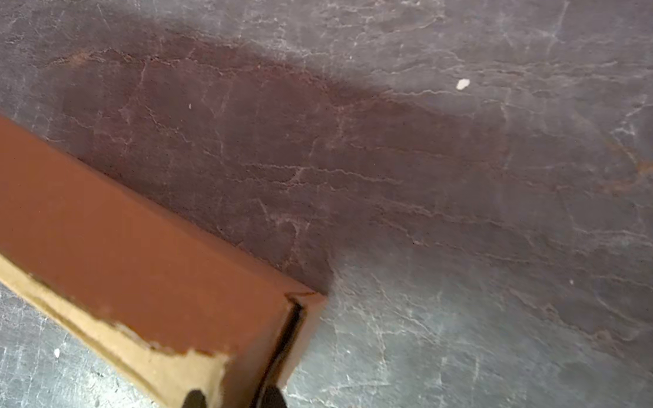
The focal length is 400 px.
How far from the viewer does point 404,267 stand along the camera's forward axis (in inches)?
9.50

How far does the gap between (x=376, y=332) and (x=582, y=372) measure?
9.4cm

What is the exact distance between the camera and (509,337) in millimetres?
235

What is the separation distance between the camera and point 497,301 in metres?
0.238

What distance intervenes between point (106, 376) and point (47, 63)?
23.0 cm

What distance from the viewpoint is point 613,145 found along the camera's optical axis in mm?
249

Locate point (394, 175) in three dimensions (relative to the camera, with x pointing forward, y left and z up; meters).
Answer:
(0.250, -0.037, 0.016)

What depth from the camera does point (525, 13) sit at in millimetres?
263

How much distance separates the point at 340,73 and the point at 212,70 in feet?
0.287

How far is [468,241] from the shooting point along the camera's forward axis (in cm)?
24.3

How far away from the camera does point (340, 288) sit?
24.0 cm

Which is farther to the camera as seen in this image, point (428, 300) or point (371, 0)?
point (371, 0)

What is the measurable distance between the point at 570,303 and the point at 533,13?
153 millimetres

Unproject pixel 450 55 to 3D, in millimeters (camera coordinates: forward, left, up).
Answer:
(261, -71, 84)

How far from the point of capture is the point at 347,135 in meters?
0.255

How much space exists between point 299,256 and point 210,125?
4.00 inches

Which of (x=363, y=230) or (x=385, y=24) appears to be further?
(x=385, y=24)

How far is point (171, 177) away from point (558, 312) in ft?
0.744

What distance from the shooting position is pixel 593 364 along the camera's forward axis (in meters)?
0.232

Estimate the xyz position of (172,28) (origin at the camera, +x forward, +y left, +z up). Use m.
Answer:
(0.273, 0.114, 0.123)
